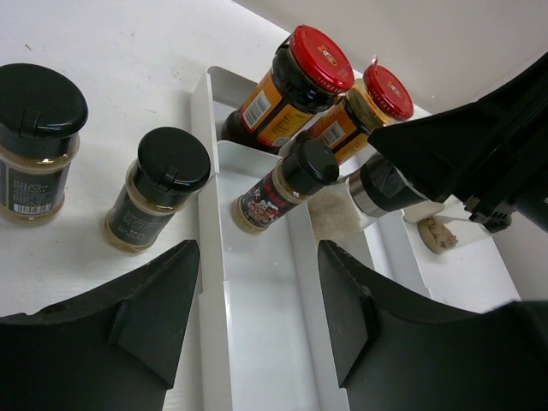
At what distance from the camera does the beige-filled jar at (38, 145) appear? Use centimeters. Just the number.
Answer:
15.4
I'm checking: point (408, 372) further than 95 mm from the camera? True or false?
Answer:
False
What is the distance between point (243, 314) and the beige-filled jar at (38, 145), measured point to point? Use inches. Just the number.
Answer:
7.5
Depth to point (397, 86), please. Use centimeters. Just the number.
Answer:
33.7
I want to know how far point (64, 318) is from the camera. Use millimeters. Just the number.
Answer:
65
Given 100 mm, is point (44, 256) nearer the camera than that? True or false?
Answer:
False
